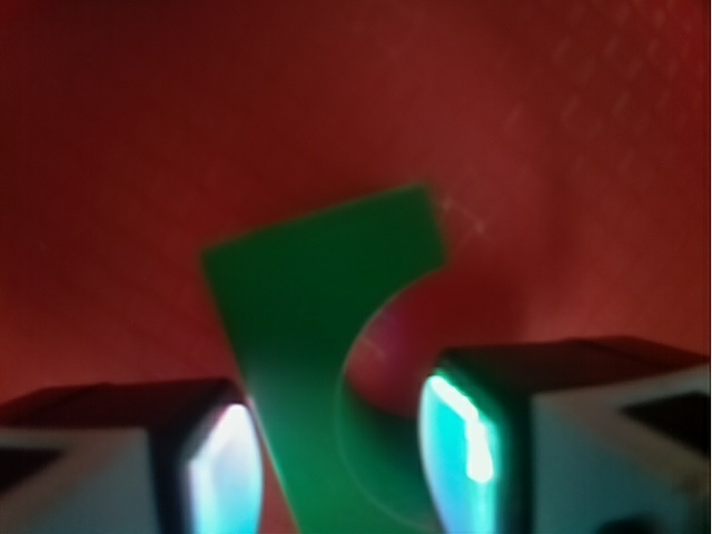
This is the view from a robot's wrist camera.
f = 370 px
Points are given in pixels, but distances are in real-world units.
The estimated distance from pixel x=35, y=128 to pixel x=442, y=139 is 0.085 metres.
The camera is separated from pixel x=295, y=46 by 0.071 metres.
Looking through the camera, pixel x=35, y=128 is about 0.071 metres away.
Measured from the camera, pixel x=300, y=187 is 0.075 metres away.
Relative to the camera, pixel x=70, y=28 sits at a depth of 0.068 metres.
